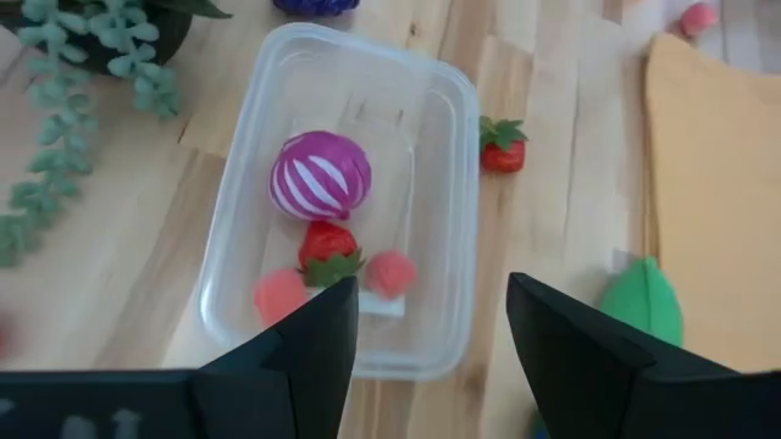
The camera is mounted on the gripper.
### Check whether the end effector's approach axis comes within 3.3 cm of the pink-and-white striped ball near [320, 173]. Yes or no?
no

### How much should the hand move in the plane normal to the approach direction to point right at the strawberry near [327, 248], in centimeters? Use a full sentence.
The sideways and vertical offset from the gripper's axis to the strawberry near [327, 248] is 4.4 cm to the left and 2.5 cm down.

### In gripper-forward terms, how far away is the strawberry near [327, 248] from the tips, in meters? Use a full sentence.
The strawberry near [327, 248] lies ahead of the gripper tips, along the gripper axis, by 0.088 m.

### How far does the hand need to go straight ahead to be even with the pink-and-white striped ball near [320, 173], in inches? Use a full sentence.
Projected onto the approach axis, the distance from the fingertips to the pink-and-white striped ball near [320, 173] comes to 3.5 in.

